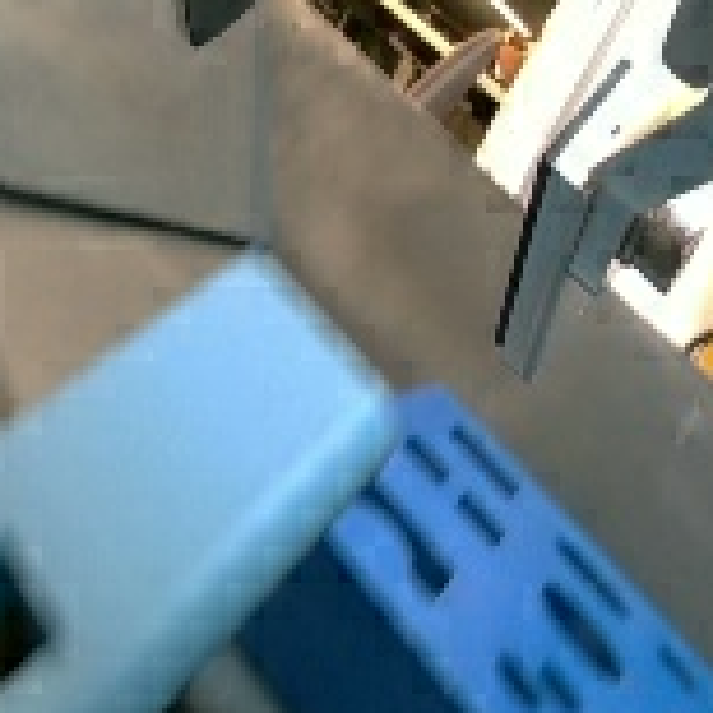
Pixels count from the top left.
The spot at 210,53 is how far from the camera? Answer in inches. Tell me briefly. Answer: Relative to the camera, the spot at 210,53 sits at a depth of 21.9 in.
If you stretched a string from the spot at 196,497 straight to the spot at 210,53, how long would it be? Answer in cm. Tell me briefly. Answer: Between the spot at 196,497 and the spot at 210,53, the distance is 47.0 cm.
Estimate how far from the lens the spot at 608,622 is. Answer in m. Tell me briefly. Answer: The spot at 608,622 has a depth from the camera of 0.359 m.
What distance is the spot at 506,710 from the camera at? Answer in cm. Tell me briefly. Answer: In camera coordinates, the spot at 506,710 has a depth of 24.1 cm.
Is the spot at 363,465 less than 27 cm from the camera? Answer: Yep.
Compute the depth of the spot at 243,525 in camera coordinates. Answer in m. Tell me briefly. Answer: Measured from the camera, the spot at 243,525 is 0.141 m away.
